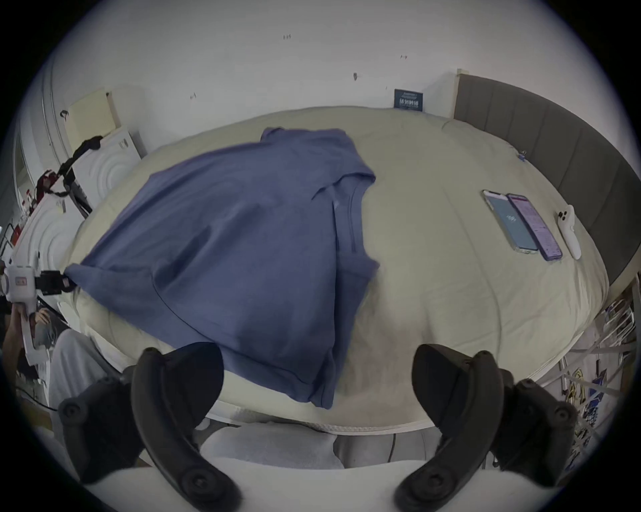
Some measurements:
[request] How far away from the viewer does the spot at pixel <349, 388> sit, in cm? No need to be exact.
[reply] Roughly 13 cm
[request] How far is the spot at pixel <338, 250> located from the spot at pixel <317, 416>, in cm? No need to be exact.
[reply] Roughly 16 cm
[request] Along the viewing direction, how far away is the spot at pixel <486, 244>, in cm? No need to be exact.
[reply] Roughly 19 cm
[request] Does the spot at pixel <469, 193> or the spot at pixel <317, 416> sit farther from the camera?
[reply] The spot at pixel <469, 193>
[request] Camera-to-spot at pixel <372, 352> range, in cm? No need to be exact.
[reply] Roughly 14 cm
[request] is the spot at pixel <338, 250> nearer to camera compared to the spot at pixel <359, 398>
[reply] Nope
